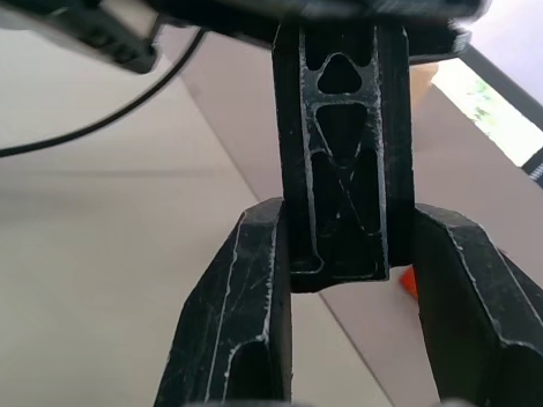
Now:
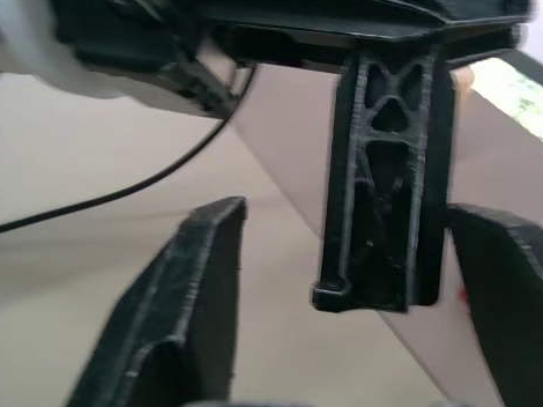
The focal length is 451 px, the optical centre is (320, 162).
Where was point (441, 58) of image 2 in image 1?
moved
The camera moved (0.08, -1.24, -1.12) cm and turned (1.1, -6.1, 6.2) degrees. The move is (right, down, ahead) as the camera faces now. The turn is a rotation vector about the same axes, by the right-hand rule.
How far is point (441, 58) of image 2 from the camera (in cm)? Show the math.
In image 1: it moved, so can't triangulate
Depth by eye ~ 9.7 cm
